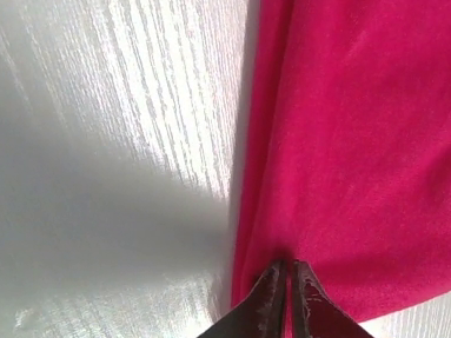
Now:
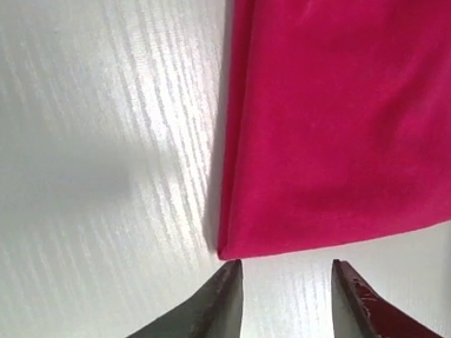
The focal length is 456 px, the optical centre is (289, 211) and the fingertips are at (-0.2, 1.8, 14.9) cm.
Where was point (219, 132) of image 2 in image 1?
[232, 203]
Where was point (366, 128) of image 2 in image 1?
[417, 184]
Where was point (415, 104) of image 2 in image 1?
out of view
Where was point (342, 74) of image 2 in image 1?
[394, 122]
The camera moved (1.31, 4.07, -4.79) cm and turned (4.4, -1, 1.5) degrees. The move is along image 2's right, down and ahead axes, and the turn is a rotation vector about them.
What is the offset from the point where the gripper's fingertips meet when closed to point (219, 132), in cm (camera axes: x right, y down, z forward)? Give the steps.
Match in image 1: (232, 203)
Lens distortion: small
Without the rotation = (232, 203) rotated by (-4.4, 1, -1.5) degrees = (240, 239)
Disparity in y = 239 - 132 = 107 px
Pixels from centre = 239 - 211 = 28 px
Depth = (focal length × move down - pixels from centre × move ahead) / disparity = (456 × 4.07 - 28 × (-4.79)) / 107 = (1855.92 - (-134.12)) / 107 = 1990.04 / 107 = 18.6 cm
Right of the camera = (x - centre x) × depth / focal length = (219 - 289) × 18.6 / 456 = -2.9 cm
Down from the camera = (y - centre y) × depth / focal length = (132 - 211) × 18.6 / 456 = -3.2 cm
Offset = (right, down, depth) - fingertips = (-2.9, -3.2, 18.6) - (-0.2, 1.8, 14.9) = (-2.7, -5.0, 3.7) cm
Between the fingers? no
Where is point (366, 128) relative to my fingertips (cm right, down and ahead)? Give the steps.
Match in image 1: (417, 184)
Lens distortion: small
Without the rotation = (417, 184) rotated by (-4.4, 1, -1.5) degrees = (425, 216)
Disparity in y = 216 - 128 = 88 px
Pixels from centre = 216 - 211 = 5 px
Depth = (focal length × move down - pixels from centre × move ahead) / disparity = (456 × 4.07 - 5 × (-4.79)) / 88 = (1855.92 - (-23.95)) / 88 = 1879.87 / 88 = 21.4 cm
Right of the camera = (x - centre x) × depth / focal length = (366 - 289) × 21.4 / 456 = 3.6 cm
Down from the camera = (y - centre y) × depth / focal length = (128 - 211) × 21.4 / 456 = -3.9 cm
Offset = (right, down, depth) - fingertips = (3.6, -3.9, 21.4) - (-0.2, 1.8, 14.9) = (3.8, -5.7, 6.5) cm
Between the fingers? no
